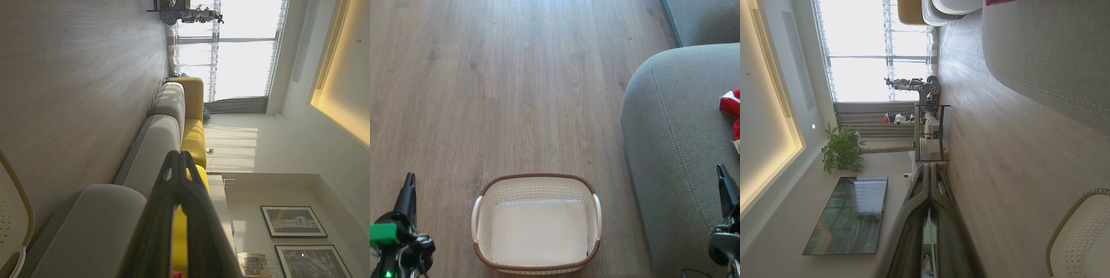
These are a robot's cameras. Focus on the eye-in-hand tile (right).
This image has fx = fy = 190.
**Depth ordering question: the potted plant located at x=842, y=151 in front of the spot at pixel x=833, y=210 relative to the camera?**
No

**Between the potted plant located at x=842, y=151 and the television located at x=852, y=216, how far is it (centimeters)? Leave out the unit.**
171

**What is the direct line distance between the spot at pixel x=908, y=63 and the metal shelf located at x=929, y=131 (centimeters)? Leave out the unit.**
164

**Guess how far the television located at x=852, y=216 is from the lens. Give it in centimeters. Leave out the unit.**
252

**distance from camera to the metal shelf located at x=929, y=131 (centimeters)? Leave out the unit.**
297

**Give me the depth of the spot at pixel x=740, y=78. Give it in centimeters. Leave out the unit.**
250

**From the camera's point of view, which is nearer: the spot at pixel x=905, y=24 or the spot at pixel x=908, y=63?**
spot at pixel x=905, y=24

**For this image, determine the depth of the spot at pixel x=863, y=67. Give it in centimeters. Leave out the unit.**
386

